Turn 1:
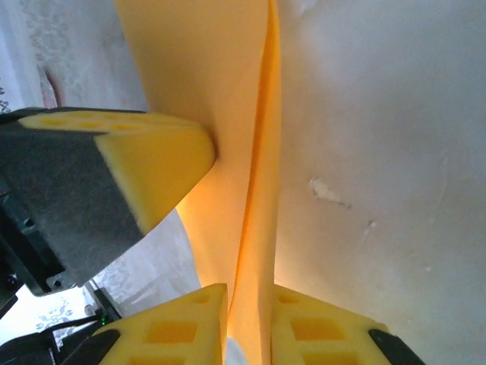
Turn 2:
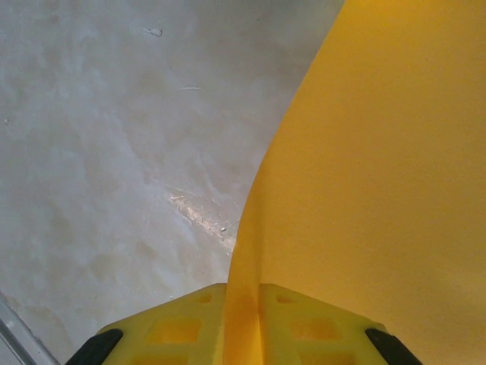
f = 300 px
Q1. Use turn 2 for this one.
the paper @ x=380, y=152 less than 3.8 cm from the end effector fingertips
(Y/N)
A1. N.

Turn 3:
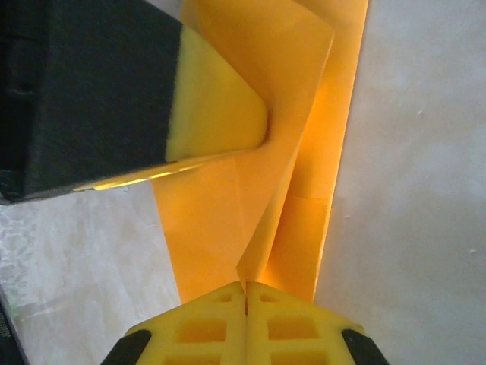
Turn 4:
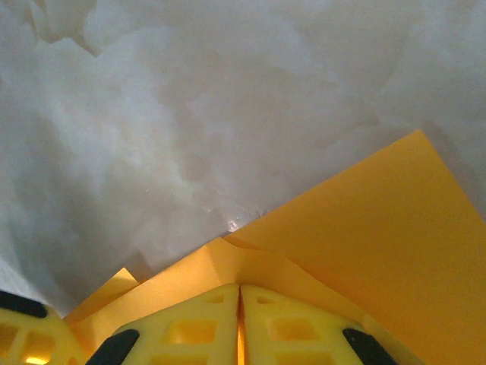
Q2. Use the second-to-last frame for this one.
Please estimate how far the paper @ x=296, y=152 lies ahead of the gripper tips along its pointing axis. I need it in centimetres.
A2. Approx. 2.2 cm.

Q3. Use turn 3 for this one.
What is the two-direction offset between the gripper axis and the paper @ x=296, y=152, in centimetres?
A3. Right: 1.7 cm, up: 4.0 cm.

